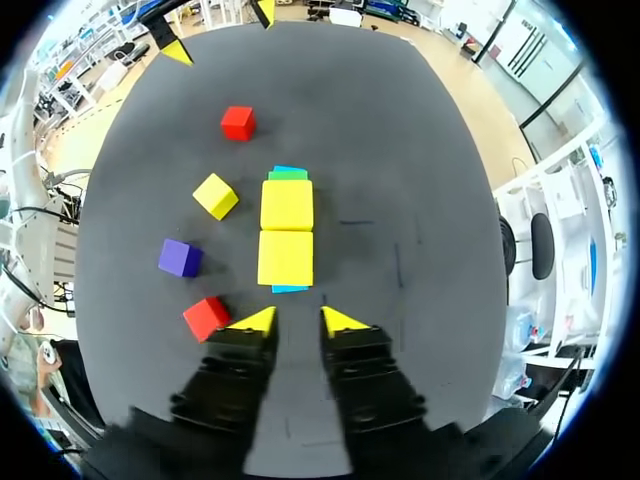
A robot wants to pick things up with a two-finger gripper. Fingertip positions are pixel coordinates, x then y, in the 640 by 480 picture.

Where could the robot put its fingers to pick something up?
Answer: [[250, 239], [325, 239]]

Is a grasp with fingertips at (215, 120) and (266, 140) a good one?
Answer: Yes

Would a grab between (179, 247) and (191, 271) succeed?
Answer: No

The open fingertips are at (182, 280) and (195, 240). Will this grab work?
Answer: Yes

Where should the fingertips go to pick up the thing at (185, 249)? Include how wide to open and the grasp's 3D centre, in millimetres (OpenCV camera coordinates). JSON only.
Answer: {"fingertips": [[174, 238], [197, 281]], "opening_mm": 53, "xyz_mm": [-123, 26, 187]}

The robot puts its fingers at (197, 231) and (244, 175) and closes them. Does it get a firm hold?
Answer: Yes

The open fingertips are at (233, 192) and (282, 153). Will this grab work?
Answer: No

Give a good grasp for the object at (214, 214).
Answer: [[208, 221], [233, 183]]

